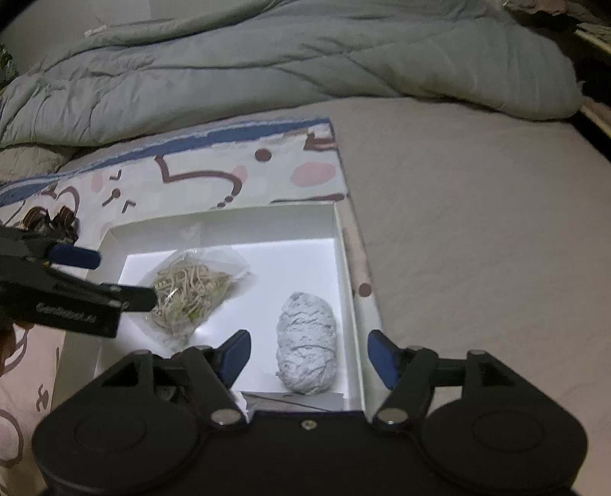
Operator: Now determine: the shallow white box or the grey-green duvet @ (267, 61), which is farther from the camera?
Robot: grey-green duvet
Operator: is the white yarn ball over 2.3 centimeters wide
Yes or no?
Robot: yes
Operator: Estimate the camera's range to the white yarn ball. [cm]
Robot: 20.0
